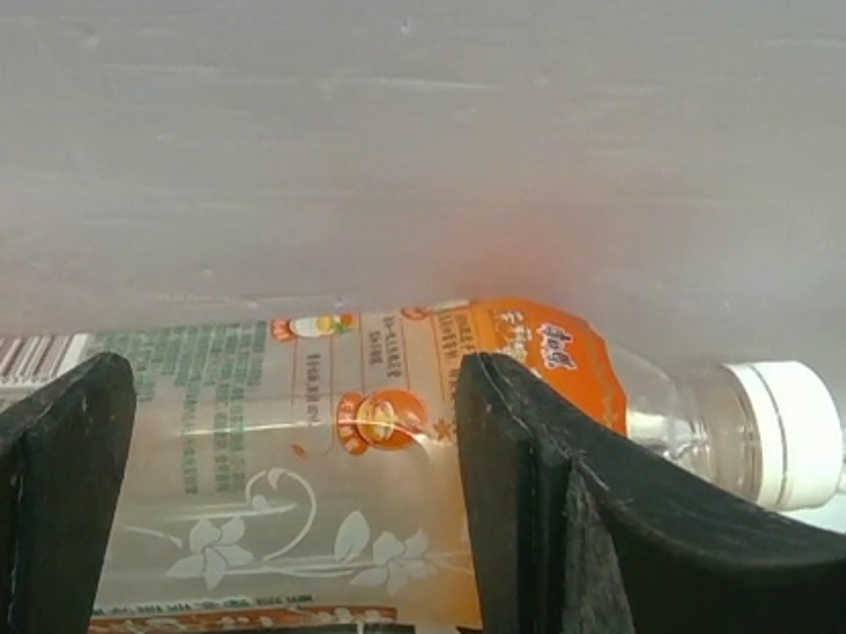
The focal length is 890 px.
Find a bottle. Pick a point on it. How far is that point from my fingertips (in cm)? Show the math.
Where the fingertips would meet: at (290, 372), depth ≈ 14.9 cm
Bottle: at (286, 526), depth ≈ 15.3 cm
Forward = object depth - fingertip depth = 15.3 - 14.9 = 0.4 cm
Right of the fingertips ≈ -0.1 cm
Down from the fingertips ≈ 2.7 cm
Distance = sqrt(forward^2 + right^2 + down^2) = sqrt(0.4^2 + (-0.1)^2 + 2.7^2) = 2.7 cm
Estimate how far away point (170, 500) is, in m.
0.15
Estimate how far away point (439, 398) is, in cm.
15.5
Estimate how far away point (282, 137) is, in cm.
15.7
